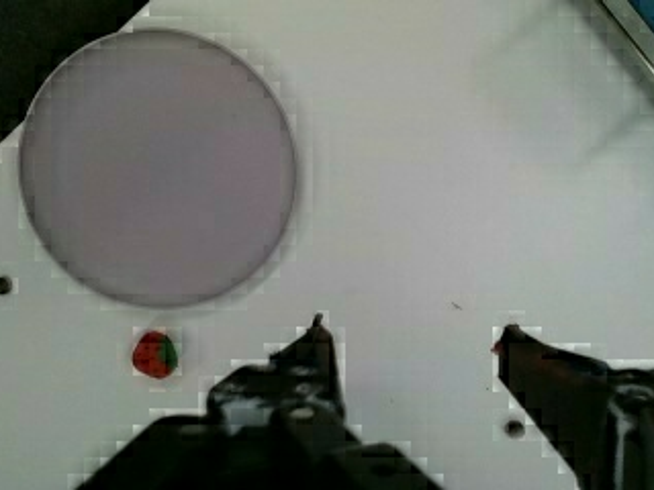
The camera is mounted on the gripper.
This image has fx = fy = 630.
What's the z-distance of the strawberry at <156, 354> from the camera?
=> Approx. 53.9 centimetres.
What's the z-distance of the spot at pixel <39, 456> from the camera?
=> Approx. 54.2 centimetres.
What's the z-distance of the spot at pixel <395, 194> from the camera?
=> Approx. 54.9 centimetres.
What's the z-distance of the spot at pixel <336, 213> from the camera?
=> Approx. 54.5 centimetres.
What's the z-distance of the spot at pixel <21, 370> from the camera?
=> Approx. 54.0 centimetres.
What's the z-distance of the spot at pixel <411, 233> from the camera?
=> Approx. 55.1 centimetres.
